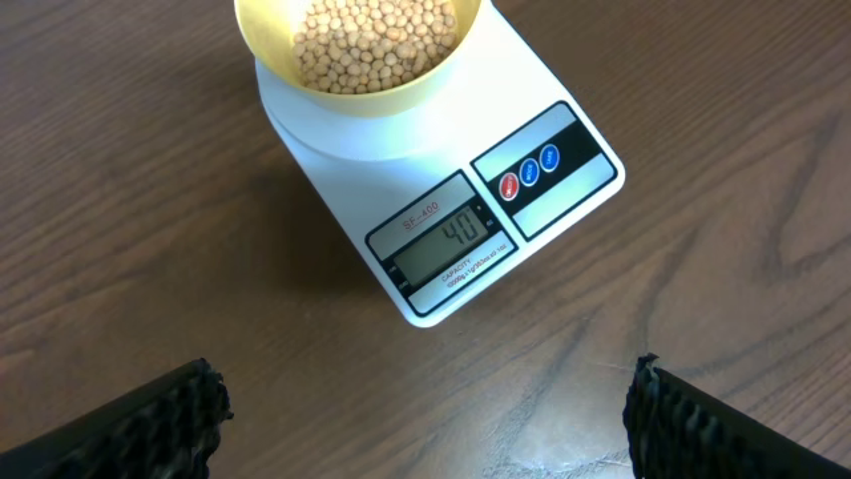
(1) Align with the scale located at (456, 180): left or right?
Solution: Right!
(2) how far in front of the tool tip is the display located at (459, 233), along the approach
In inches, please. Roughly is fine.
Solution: The display located at (459, 233) is 6 inches ahead.
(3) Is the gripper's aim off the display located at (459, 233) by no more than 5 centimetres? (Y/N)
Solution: Y
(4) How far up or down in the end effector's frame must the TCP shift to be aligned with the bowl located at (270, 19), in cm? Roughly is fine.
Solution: Shift 8 centimetres up.
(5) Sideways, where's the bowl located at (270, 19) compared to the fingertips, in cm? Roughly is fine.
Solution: 8 centimetres left or so.
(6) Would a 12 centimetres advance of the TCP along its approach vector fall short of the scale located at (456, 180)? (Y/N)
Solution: Y
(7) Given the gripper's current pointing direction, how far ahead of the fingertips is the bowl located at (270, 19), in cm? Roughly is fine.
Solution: Around 17 centimetres to go.
